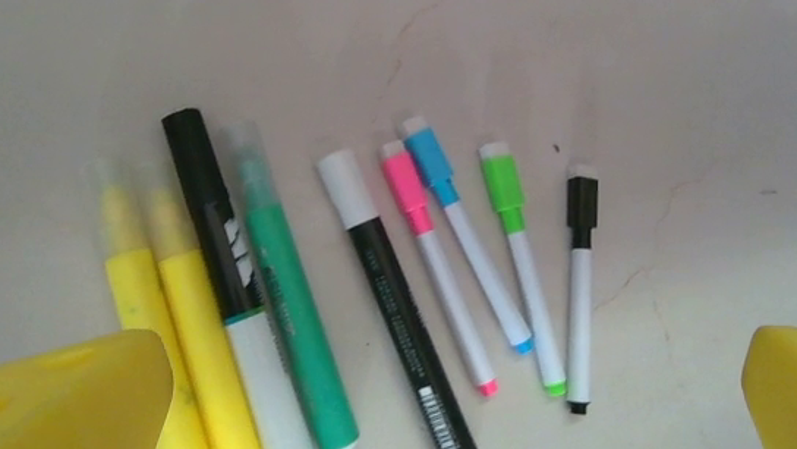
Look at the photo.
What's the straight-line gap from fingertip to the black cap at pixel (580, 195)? 0.195m
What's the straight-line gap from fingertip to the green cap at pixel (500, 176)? 0.173m
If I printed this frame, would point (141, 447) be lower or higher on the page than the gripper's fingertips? lower
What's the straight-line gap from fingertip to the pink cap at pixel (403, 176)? 0.154m
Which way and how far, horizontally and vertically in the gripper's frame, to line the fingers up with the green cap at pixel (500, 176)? right by 0.022m, down by 0.056m
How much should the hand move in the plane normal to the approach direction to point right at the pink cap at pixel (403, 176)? left by 0.021m, down by 0.047m
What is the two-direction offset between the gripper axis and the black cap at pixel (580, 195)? right by 0.062m, down by 0.071m
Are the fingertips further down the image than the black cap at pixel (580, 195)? yes
